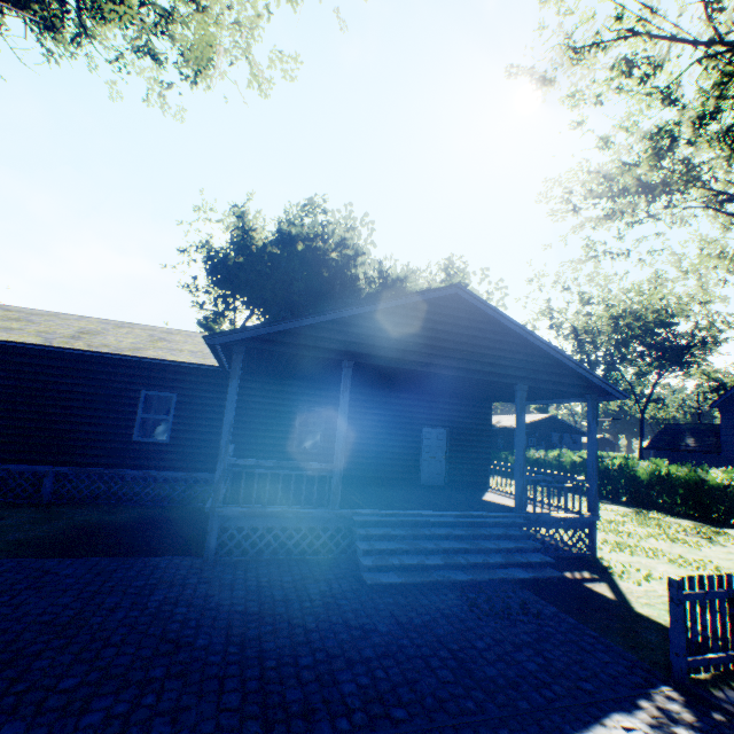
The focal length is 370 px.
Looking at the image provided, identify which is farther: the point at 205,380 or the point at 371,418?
the point at 371,418

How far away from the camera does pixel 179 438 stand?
39.2ft

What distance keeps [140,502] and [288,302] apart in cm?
3604

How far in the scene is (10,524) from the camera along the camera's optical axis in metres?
8.67

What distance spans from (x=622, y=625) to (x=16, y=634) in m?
8.95

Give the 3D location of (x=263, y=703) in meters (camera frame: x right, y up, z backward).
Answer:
(-1.08, -3.52, -3.83)

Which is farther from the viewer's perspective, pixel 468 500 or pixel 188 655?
pixel 468 500

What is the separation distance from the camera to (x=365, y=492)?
1136 cm

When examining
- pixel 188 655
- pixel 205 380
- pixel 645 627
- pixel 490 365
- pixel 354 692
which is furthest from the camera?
pixel 205 380

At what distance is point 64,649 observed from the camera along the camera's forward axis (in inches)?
174

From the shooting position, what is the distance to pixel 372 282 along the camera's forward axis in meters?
44.9

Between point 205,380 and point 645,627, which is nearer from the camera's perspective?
point 645,627

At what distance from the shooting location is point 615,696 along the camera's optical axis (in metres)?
4.39

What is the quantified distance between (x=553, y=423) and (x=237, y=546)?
46.3 meters

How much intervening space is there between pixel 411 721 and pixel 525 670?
1.93m

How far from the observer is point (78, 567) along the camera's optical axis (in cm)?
670

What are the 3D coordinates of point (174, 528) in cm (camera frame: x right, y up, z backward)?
(-495, -415, -946)

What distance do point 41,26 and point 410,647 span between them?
27.0m

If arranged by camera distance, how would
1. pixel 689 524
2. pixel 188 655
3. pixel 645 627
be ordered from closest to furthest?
pixel 188 655 → pixel 645 627 → pixel 689 524

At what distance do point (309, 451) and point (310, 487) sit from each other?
6.31 ft

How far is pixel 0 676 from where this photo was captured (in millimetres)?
3906

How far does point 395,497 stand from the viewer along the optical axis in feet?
36.1

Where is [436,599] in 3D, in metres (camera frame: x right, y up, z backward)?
(1.25, -4.19, -6.62)
